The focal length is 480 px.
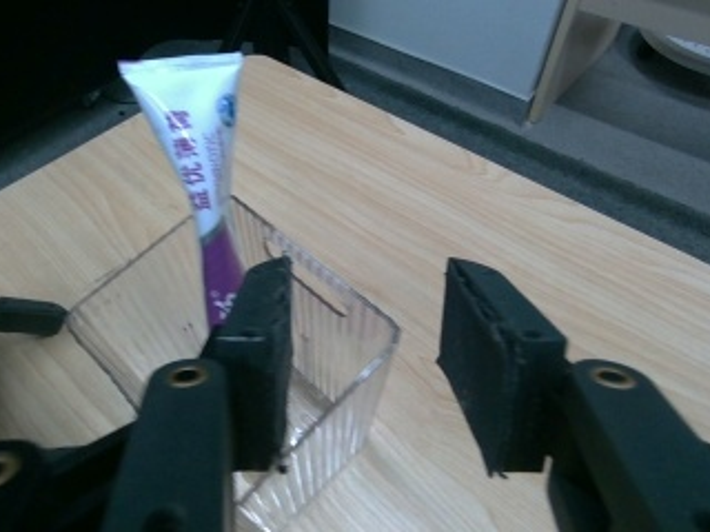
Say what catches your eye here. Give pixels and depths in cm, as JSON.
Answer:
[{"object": "container", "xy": [362, 333], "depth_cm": 19.9}, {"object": "tube", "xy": [194, 134], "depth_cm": 17.8}]

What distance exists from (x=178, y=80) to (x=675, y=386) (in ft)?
1.022

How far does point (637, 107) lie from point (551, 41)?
42.7 cm

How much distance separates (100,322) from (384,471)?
6.37 inches

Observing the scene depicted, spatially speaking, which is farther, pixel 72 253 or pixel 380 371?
pixel 72 253

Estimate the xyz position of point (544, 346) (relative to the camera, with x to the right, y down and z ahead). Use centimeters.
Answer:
(2.7, 1.2, 7.2)

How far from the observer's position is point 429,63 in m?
1.475

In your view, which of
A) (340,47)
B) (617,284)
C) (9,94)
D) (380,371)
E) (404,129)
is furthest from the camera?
(340,47)

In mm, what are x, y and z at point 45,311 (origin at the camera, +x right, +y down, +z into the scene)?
(-192, 28, 287)

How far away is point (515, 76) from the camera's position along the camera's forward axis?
135.0 centimetres

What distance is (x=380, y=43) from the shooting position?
1536 mm

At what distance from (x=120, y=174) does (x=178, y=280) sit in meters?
0.219

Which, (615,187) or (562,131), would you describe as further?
(562,131)

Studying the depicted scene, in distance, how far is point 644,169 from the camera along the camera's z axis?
1308 mm

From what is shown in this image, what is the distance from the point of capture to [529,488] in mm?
254

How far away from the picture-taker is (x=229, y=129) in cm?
18.9

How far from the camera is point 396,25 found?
1.472 metres

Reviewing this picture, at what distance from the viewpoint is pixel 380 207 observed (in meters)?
0.379
